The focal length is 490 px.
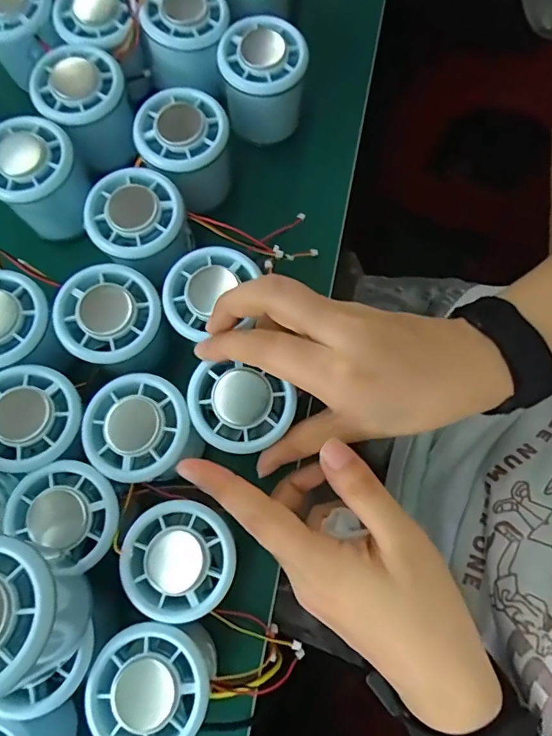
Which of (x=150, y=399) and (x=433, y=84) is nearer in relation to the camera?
(x=150, y=399)

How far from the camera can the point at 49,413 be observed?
0.855ft

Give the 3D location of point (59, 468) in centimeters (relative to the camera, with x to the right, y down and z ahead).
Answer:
(-11.3, 5.2, 25.5)

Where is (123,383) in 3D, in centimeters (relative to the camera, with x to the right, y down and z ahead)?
(-8.2, 0.8, 26.5)

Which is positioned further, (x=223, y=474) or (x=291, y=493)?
(x=291, y=493)

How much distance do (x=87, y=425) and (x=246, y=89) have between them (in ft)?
0.75

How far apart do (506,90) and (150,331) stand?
0.79 m

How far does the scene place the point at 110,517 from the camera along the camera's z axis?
249 mm

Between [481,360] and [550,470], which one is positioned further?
[550,470]

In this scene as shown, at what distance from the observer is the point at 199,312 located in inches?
10.68

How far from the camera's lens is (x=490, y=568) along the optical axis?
29.5cm

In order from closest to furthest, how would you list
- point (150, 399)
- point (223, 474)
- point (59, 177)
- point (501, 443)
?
point (223, 474) < point (150, 399) < point (59, 177) < point (501, 443)

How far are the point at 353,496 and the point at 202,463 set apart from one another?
0.07 metres

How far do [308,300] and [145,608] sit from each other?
0.17 meters

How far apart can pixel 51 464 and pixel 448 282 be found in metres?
0.38

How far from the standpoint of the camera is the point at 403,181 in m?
1.00

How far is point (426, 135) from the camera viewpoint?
90.4 centimetres

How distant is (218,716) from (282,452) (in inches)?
5.91

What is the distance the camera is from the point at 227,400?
258 mm

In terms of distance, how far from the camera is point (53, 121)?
303 mm

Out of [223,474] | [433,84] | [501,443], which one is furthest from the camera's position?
[433,84]

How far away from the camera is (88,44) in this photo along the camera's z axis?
1.034 feet

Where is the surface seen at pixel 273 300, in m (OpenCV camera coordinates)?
(-0.001, -0.031, 0.226)
